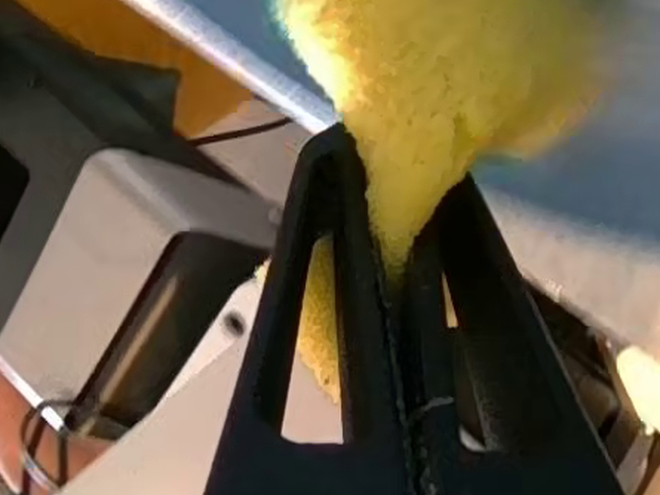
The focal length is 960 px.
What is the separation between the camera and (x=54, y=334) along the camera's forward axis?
0.445 metres

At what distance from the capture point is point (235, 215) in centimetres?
40.2

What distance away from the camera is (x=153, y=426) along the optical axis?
303 mm

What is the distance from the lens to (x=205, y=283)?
0.401 metres

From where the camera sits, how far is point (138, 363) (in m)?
0.435

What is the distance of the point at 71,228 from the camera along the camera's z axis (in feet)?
1.377

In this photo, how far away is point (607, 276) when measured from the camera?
0.854 ft

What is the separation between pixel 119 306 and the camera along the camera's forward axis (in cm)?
42.1

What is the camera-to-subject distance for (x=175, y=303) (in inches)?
16.09

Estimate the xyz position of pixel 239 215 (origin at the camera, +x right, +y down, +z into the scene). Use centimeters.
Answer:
(-3.9, -1.4, 40.4)
